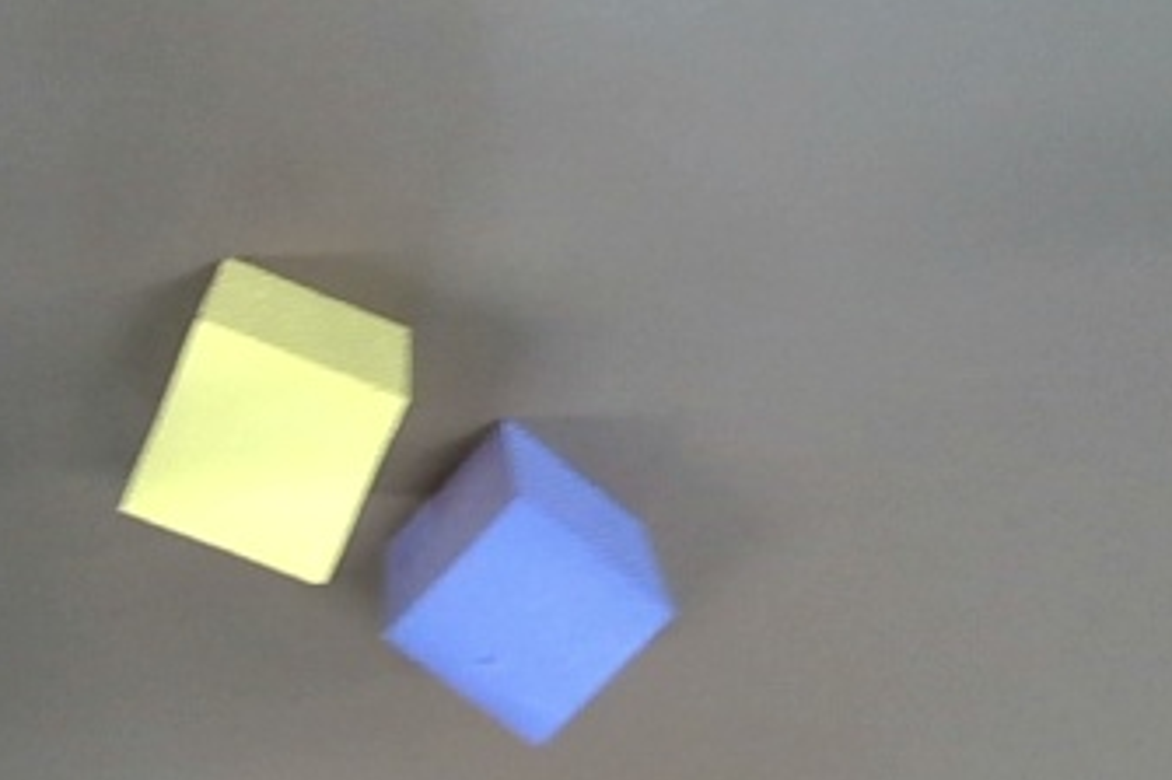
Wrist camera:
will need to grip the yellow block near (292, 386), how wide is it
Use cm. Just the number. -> 5.9
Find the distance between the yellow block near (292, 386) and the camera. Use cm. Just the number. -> 36.2
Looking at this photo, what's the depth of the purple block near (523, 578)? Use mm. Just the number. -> 386
